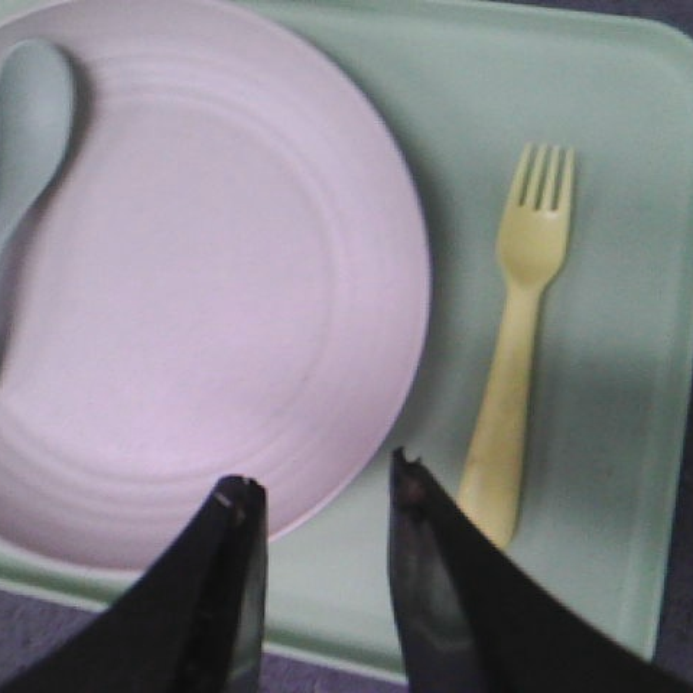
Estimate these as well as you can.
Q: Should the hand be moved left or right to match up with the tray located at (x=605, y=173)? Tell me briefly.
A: Should be right.
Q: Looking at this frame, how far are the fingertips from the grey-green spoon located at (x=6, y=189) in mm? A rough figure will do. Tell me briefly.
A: About 230 millimeters from the grey-green spoon located at (x=6, y=189).
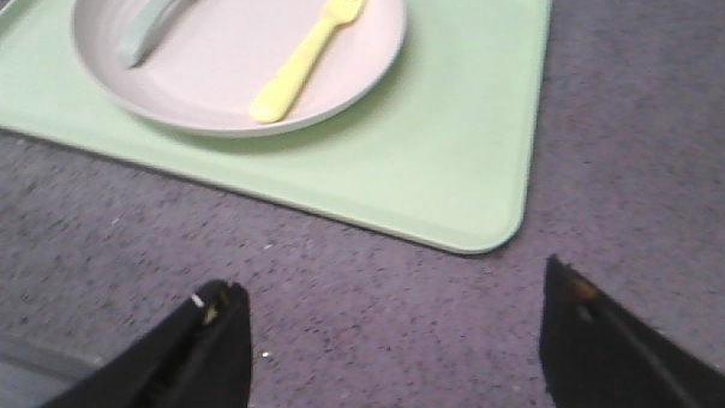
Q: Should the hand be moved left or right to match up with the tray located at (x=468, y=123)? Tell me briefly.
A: Should be right.
